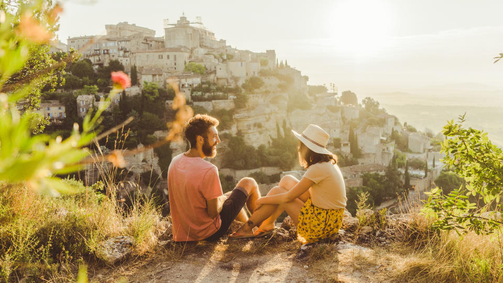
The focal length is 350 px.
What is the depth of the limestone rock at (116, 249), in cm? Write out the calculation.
Opposite edges: (100, 255), (133, 240)
Physical size ≈ 25.5 cm
Size in the image = √((133 - 100)² + (255 - 240)²) = 36 px
Depth = focal length × physical size / size in the image = 350 × 25.5 / 36 = 247.9 cm
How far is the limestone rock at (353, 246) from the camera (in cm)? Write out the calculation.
Opposite edges: (336, 248), (369, 249)
Physical size ≈ 24.8 cm
Size in the image = √((369 - 336)² + (249 - 248)²) = 33 px
Depth = focal length × physical size / size in the image = 350 × 24.8 / 33 = 263.0 cm
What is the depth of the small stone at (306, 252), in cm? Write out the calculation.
Opposite edges: (295, 258), (317, 243)
Physical size ≈ 19.4 cm
Size in the image = √((317 - 295)² + (258 - 243)²) = 27 px
Depth = focal length × physical size / size in the image = 350 × 19.4 / 27 = 251.5 cm
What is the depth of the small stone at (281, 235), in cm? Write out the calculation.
Opposite edges: (272, 235), (291, 236)
Physical size ≈ 16.0 cm
Size in the image = √((291 - 272)² + (236 - 235)²) = 19 px
Depth = focal length × physical size / size in the image = 350 × 16.0 / 19 = 294.7 cm
